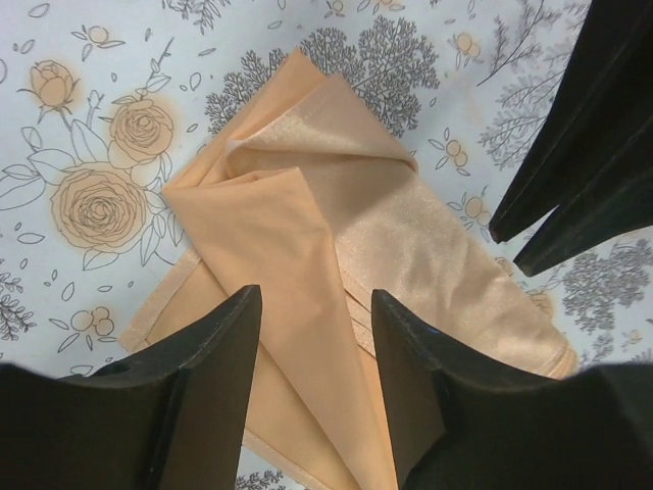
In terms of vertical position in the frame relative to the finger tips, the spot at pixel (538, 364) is further down.
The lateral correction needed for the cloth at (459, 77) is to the right.
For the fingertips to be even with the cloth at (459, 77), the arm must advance 14.0 centimeters.
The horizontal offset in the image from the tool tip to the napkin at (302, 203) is 0.5 centimeters to the left.
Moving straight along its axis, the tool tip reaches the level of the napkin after 3.5 centimeters.
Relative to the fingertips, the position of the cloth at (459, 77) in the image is higher.
